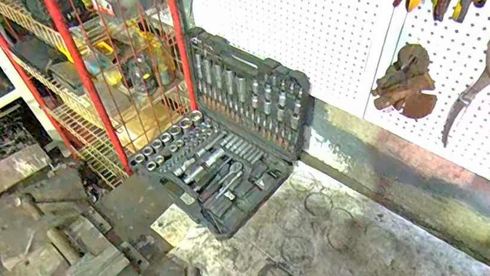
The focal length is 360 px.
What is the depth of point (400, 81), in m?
0.576
